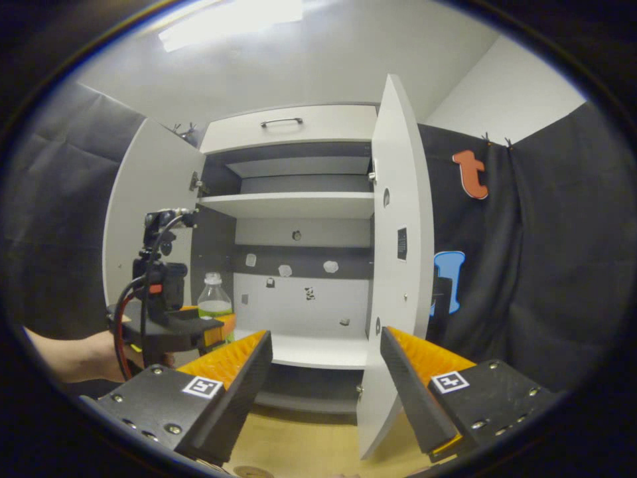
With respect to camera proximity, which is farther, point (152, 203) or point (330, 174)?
point (330, 174)

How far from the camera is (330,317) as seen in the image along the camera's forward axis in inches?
27.65

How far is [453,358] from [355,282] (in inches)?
24.87

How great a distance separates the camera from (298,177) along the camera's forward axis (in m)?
0.754

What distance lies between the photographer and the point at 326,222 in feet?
2.389

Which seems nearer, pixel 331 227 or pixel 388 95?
pixel 388 95

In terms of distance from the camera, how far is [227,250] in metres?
0.707

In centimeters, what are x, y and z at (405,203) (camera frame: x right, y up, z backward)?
(10.1, 4.8, -23.2)

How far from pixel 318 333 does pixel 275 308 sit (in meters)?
0.187

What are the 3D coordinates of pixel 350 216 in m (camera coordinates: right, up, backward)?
(0.104, 0.084, -0.679)

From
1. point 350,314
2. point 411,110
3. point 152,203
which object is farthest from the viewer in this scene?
point 350,314

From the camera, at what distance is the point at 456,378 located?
0.058 meters

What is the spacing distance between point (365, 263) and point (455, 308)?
49.8cm

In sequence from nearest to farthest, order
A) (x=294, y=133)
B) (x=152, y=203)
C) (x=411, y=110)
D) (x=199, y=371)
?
1. (x=199, y=371)
2. (x=411, y=110)
3. (x=152, y=203)
4. (x=294, y=133)

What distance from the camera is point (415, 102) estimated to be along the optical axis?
159.1cm

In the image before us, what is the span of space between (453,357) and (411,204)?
172 millimetres

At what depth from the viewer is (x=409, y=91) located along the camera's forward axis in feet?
4.724

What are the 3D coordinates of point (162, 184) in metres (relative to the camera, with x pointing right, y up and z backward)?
(-0.333, 0.135, -0.352)

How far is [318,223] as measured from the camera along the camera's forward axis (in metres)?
0.731

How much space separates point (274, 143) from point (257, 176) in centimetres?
30.3

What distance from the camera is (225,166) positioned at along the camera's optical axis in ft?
2.084

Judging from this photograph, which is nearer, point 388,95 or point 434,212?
point 388,95

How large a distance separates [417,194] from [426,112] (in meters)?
2.400
